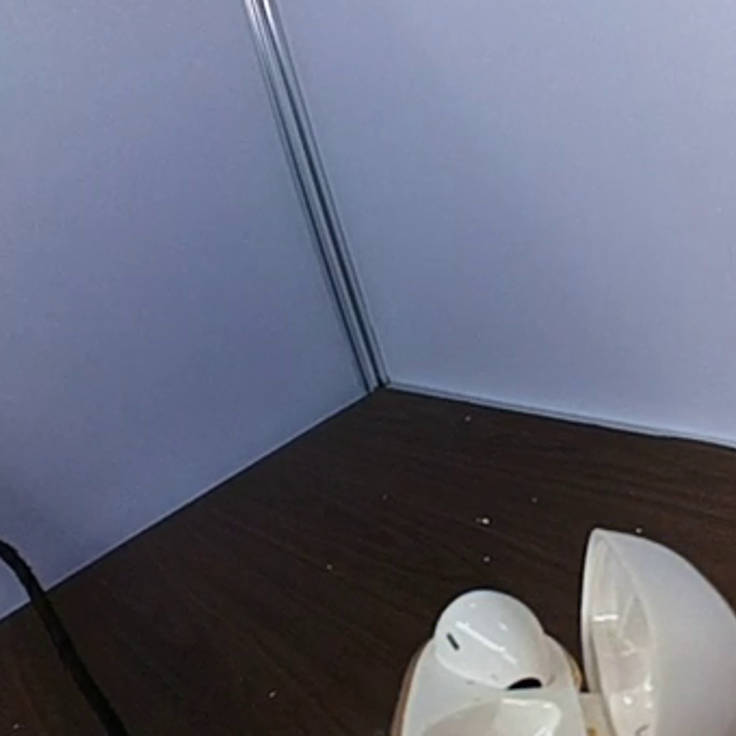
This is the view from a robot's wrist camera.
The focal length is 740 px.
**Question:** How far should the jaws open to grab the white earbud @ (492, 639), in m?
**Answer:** 0.015 metres

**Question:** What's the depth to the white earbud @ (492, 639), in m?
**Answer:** 0.088 metres

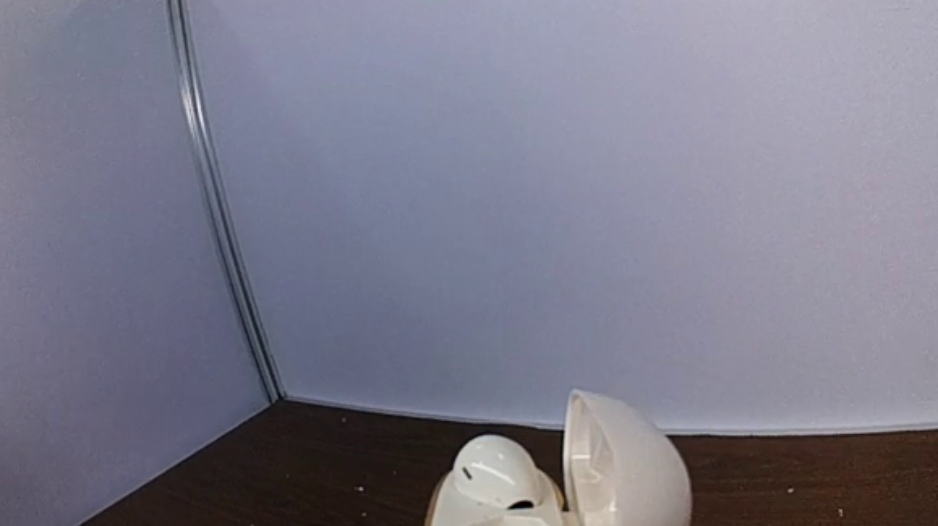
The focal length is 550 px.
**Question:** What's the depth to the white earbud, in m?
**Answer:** 0.089 metres

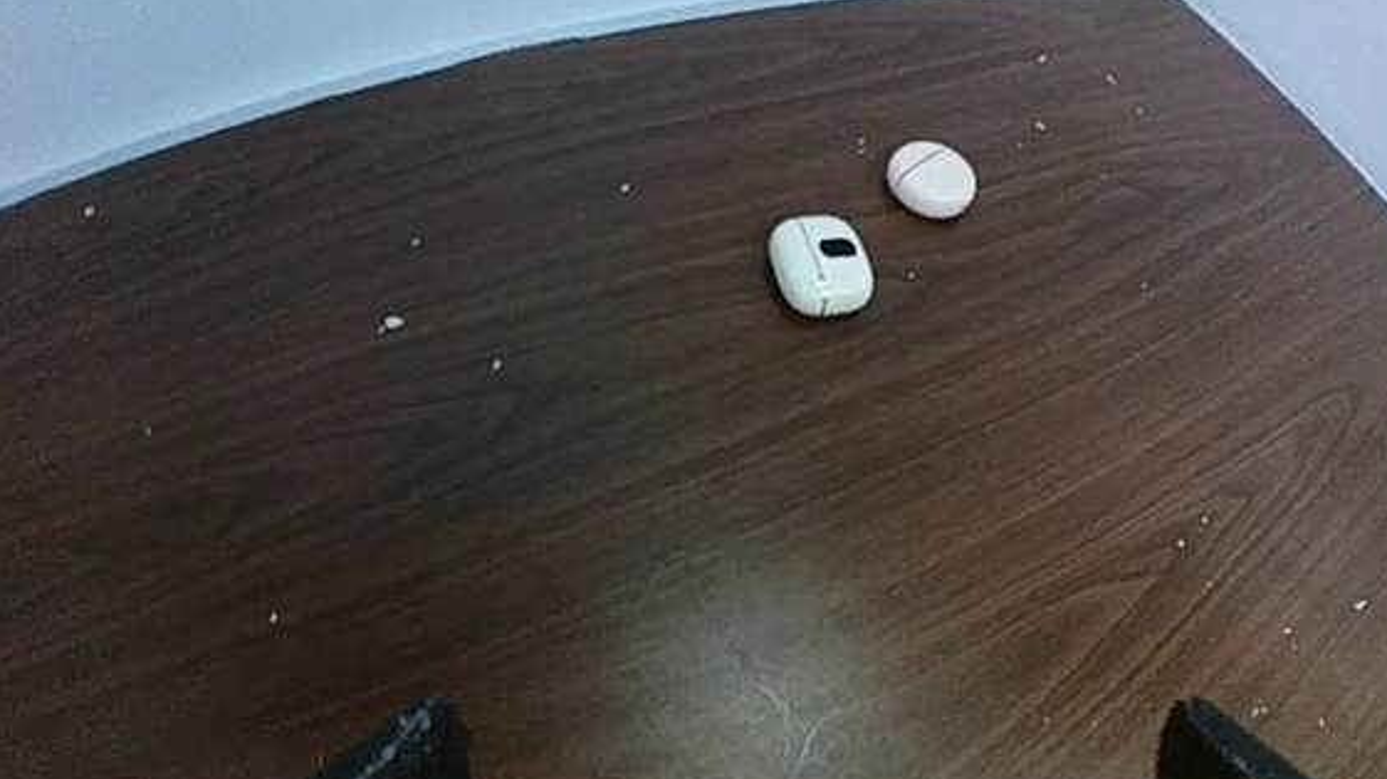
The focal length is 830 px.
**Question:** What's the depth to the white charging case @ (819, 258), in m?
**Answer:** 0.389 metres

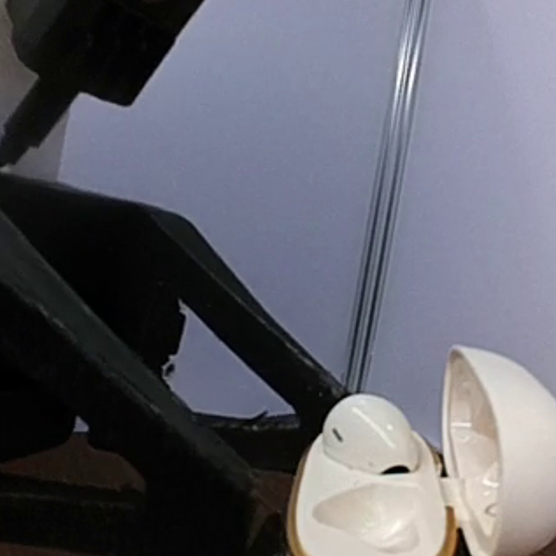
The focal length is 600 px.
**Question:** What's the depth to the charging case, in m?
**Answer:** 0.069 metres

